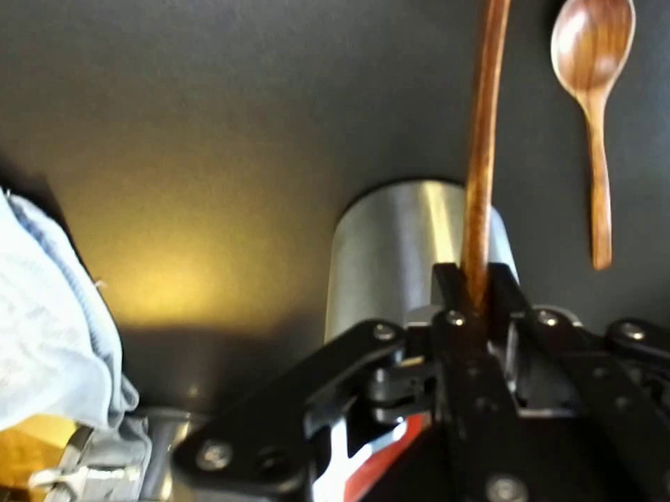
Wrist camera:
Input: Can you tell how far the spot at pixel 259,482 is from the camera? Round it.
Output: Roughly 9 centimetres.
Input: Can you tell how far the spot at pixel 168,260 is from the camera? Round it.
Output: Roughly 42 centimetres.
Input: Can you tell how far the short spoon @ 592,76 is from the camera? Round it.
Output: Roughly 27 centimetres.
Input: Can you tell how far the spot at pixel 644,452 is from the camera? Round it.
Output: Roughly 7 centimetres.
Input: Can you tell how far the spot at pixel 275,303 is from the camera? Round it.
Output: Roughly 46 centimetres.
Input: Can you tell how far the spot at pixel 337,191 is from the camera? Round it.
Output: Roughly 36 centimetres.
